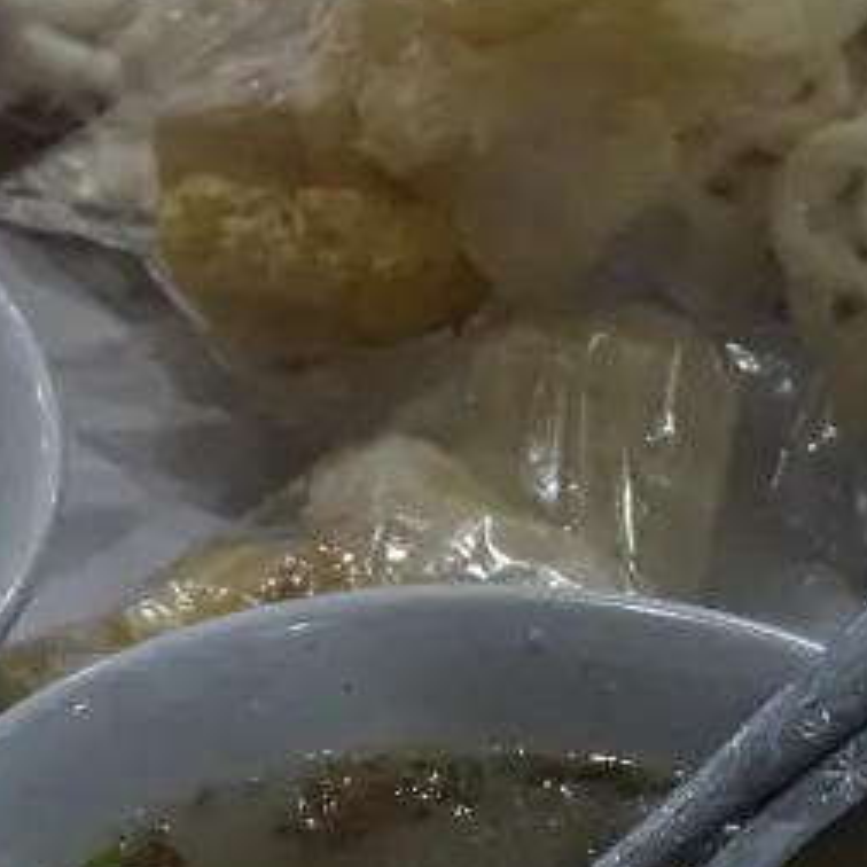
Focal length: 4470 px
> How far back from the lens is the yellow fried tofu at 311,266?
29.3 inches
